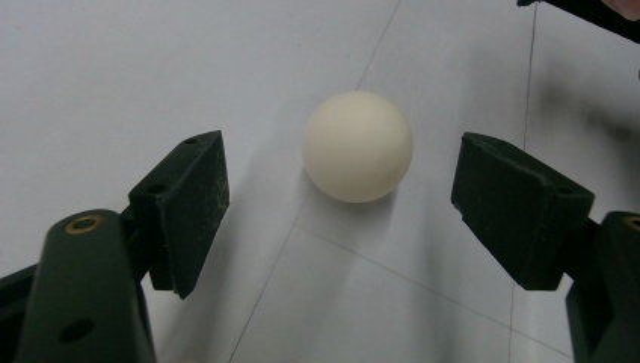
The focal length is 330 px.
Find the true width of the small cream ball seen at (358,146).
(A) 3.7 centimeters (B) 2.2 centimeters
(A) 3.7 centimeters
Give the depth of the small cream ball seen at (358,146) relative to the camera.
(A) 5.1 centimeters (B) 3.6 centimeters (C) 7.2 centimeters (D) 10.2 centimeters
(D) 10.2 centimeters
